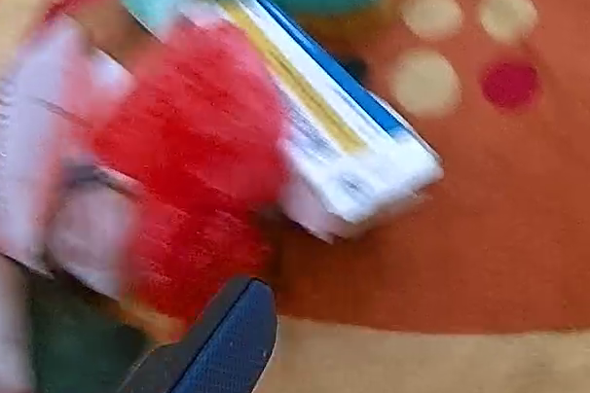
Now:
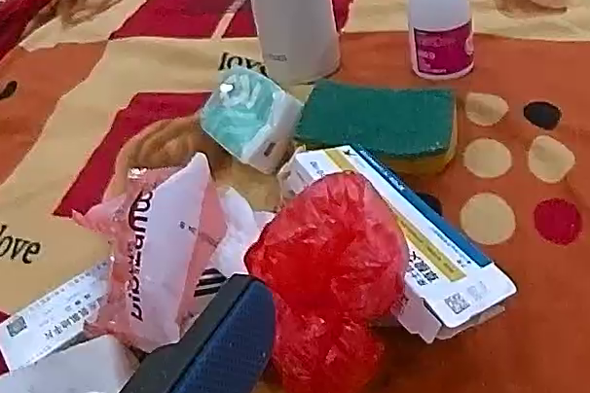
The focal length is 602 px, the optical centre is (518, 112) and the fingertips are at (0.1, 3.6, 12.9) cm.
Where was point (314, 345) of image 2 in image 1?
[172, 242]
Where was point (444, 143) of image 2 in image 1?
out of view
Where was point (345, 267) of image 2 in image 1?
[206, 140]
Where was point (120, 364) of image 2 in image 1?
out of view
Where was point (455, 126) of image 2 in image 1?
out of view
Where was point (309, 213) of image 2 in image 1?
[167, 72]
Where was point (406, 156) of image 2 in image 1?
[333, 15]
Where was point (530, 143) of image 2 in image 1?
out of view
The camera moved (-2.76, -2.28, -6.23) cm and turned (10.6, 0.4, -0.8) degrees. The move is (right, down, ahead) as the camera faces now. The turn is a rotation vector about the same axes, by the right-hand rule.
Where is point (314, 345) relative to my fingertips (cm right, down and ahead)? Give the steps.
Same point in image 1: (172, 242)
Lens distortion: too large to triangulate
Depth: about 20.7 cm
Right of the camera: about -7.7 cm
Down from the camera: about 8.8 cm
Offset = (right, down, depth) - fingertips = (-7.7, 8.8, 20.7) - (0.1, 3.6, 12.9) = (-7.8, 5.2, 7.8) cm
If I closed now, would that point be between the fingertips? no
